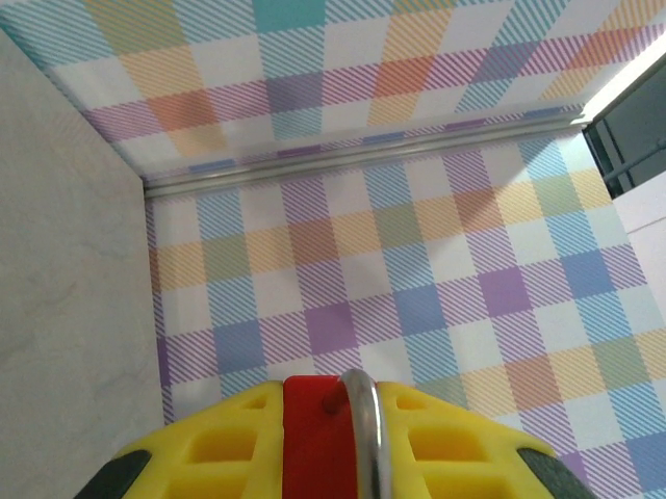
1. Say which is nearer to the lens: the spot at (x=301, y=17) or the spot at (x=387, y=247).
the spot at (x=301, y=17)
2. Say which is nearer to the lens: the spot at (x=302, y=54) or the spot at (x=248, y=191).
the spot at (x=302, y=54)
3. Say which is nearer to the lens: the spot at (x=236, y=146) or the spot at (x=75, y=139).
the spot at (x=75, y=139)
4. Determine whether the spot at (x=155, y=277) is positioned at a distance of less than 2000 mm from the camera. Return a boolean.
true
5. How far is the spot at (x=248, y=191) from the spot at (x=302, y=54) in millimetres? A rough figure will do.
342 mm
